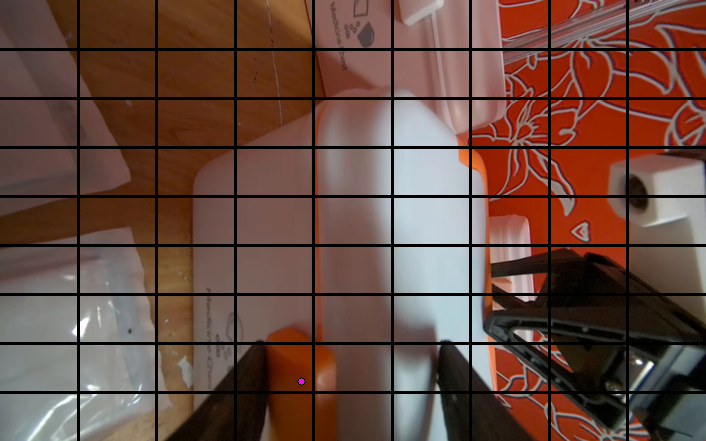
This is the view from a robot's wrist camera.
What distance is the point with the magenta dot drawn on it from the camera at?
About 0.076 m.
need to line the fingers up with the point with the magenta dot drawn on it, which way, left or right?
Pretty sure it's left.
